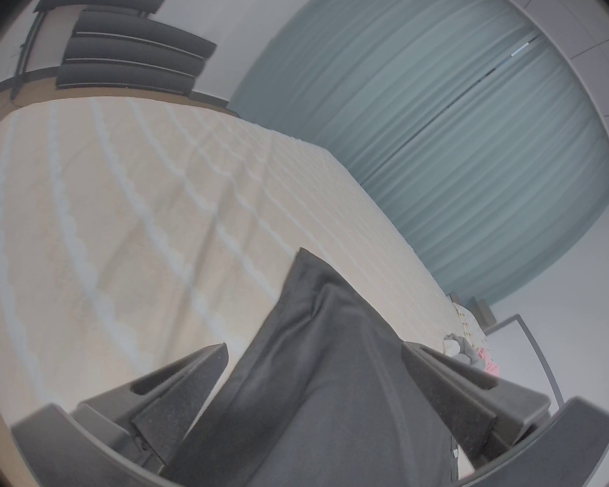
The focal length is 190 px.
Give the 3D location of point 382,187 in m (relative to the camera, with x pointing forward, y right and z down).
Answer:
(1.424, 0.617, -0.456)

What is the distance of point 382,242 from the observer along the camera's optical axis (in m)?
0.706

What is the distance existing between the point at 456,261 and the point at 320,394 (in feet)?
5.702

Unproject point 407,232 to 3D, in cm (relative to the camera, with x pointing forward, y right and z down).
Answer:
(143.9, 84.4, -9.9)

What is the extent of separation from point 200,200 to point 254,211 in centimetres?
8.8

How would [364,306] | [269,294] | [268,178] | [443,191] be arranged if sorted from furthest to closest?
[443,191], [268,178], [364,306], [269,294]

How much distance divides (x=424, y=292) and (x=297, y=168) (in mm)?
730

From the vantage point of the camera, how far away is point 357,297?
32.2cm

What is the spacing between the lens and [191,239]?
19.2 centimetres

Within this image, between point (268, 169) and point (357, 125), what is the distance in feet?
4.335

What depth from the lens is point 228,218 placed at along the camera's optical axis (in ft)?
0.818

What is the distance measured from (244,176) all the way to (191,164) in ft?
0.336

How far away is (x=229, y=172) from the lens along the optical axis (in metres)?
0.318

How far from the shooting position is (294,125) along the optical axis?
1.579m

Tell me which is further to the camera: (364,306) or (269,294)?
(364,306)

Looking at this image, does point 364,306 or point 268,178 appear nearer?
point 364,306

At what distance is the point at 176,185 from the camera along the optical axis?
0.220 metres

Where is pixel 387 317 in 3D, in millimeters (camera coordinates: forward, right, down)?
(374, 181, 159)

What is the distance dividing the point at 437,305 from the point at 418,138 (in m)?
1.206

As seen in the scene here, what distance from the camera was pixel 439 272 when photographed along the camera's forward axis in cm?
142.3

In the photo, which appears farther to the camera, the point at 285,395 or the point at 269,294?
the point at 269,294

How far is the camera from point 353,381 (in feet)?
0.678

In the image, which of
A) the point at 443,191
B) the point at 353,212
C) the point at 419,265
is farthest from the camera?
the point at 443,191
